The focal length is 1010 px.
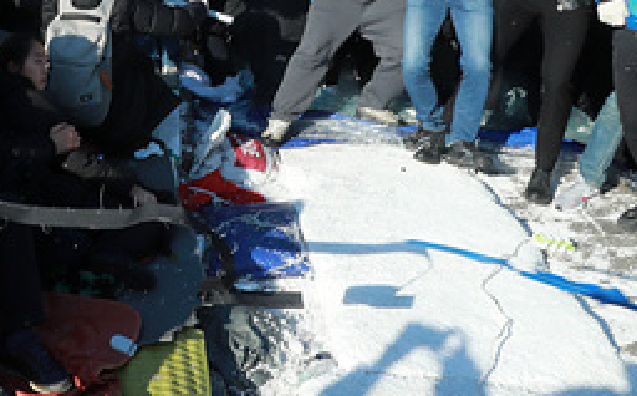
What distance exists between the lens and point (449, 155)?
581 centimetres

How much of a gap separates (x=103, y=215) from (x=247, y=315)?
3.24 ft

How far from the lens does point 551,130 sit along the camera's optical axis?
540 centimetres

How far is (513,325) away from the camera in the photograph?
4179mm

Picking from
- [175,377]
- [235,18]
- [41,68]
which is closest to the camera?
[175,377]

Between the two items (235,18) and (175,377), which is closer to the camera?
(175,377)

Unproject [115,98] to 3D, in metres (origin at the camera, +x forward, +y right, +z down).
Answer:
(4.75, -0.97, -0.47)

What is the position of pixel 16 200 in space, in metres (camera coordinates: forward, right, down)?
(3.64, -1.12, 0.02)

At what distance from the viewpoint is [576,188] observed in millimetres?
5558

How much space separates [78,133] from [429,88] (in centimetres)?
213

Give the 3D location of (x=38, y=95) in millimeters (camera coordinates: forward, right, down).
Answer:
(4198, -1199, -431)

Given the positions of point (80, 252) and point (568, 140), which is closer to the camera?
point (80, 252)

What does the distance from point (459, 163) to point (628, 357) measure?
193cm

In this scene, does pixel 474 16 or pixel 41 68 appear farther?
pixel 474 16

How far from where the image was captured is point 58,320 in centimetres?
352

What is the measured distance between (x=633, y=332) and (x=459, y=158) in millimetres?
1757

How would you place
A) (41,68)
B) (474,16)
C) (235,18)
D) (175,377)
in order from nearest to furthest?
(175,377)
(41,68)
(474,16)
(235,18)

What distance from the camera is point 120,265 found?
393cm

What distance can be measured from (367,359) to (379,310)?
15.3 inches

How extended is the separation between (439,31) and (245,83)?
1.58m

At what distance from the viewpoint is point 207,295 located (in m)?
4.02

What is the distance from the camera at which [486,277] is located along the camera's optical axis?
4543mm

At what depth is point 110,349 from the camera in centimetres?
344
